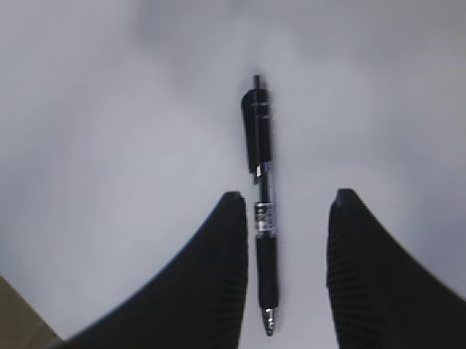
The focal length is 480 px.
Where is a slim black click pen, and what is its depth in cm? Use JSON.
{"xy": [259, 212], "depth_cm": 27.2}
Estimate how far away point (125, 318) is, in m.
0.068
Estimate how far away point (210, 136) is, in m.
0.294
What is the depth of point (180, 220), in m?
0.294
